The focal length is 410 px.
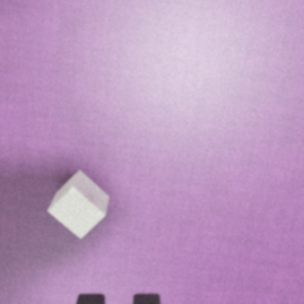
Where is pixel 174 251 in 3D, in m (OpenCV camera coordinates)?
(0.020, 0.088, 0.354)

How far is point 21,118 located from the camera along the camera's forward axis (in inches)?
12.55

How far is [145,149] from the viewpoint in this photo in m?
0.329

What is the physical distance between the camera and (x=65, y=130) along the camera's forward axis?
1.058 feet

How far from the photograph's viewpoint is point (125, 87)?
0.316 m

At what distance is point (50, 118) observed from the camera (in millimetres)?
320

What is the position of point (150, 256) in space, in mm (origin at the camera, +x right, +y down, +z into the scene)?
(-1, 93, 355)

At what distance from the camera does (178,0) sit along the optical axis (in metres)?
0.302

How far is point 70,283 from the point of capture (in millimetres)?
359

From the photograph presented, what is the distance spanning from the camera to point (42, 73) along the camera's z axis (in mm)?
311

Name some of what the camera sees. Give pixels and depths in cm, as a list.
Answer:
- block (79, 203): 29.8 cm
